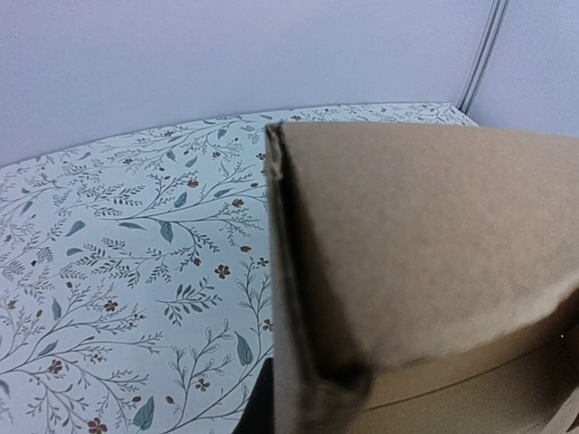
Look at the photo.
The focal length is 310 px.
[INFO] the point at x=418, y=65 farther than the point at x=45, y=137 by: 0.207 meters
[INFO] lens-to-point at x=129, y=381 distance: 0.227 meters
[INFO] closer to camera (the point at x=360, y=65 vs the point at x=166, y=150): the point at x=166, y=150
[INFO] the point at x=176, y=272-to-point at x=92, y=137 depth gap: 0.153 meters
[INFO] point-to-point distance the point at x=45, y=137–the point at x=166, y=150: 0.240 meters
